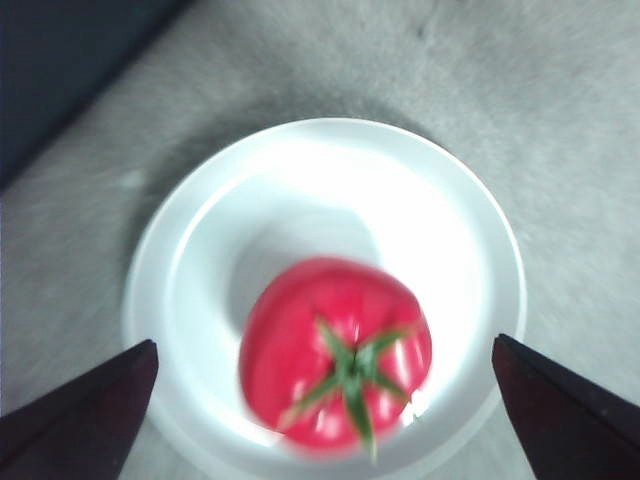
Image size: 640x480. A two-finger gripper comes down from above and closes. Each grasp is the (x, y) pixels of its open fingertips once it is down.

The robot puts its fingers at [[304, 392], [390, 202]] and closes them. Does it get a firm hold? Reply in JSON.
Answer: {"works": false, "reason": "finger_hits_object"}

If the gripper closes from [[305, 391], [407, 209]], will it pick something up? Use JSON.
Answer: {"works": false, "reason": "finger_hits_object"}

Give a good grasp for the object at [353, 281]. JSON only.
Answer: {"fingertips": [[222, 376], [430, 307]]}

